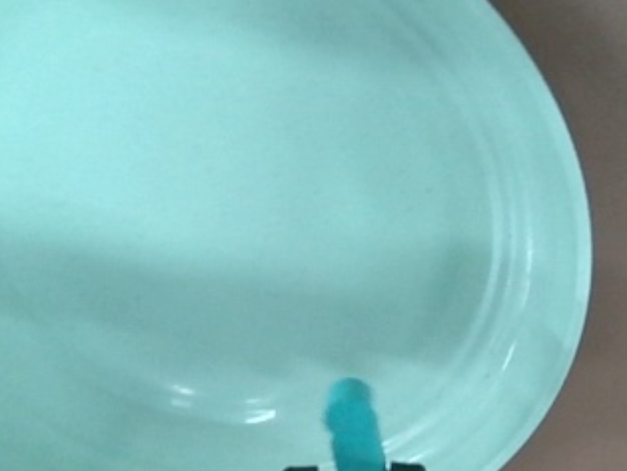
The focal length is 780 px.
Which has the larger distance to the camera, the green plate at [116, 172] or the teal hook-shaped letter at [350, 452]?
In this photo, of the green plate at [116, 172] and the teal hook-shaped letter at [350, 452], the more distant one is the green plate.

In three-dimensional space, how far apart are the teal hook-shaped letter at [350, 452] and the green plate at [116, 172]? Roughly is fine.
Measured in 3D, the distance from the teal hook-shaped letter at [350, 452] to the green plate at [116, 172] is 10 centimetres.

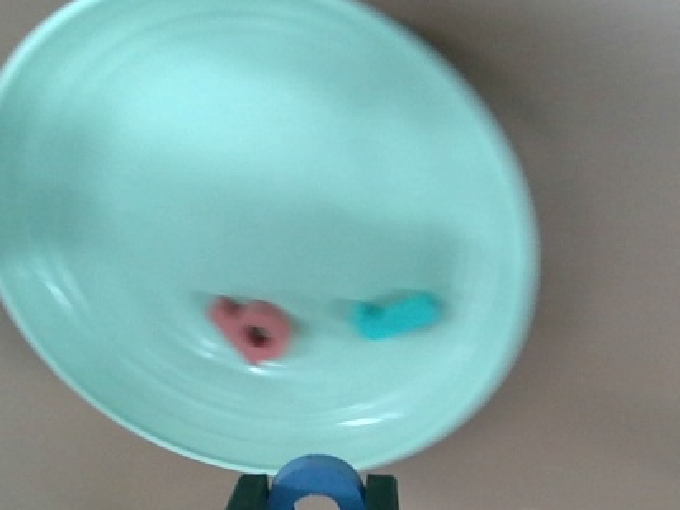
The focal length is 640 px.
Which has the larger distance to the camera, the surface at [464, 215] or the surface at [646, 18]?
In this photo, of the surface at [464, 215] and the surface at [646, 18], the more distant one is the surface at [464, 215].

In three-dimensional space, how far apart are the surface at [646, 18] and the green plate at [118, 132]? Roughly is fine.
Measured in 3D, the distance from the surface at [646, 18] to the green plate at [118, 132] is 18 centimetres.

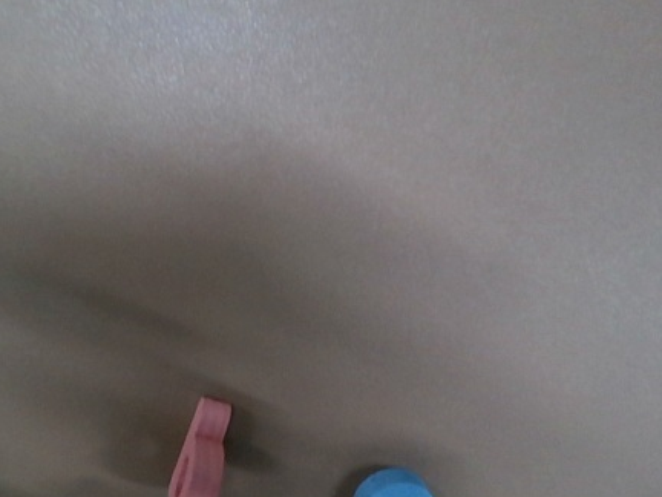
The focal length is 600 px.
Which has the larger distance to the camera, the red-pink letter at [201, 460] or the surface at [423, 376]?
In this photo, of the red-pink letter at [201, 460] and the surface at [423, 376], the more distant one is the surface at [423, 376].

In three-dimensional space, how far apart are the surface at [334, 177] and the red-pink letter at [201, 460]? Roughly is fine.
Measured in 3D, the distance from the surface at [334, 177] to the red-pink letter at [201, 460] is 8 centimetres.

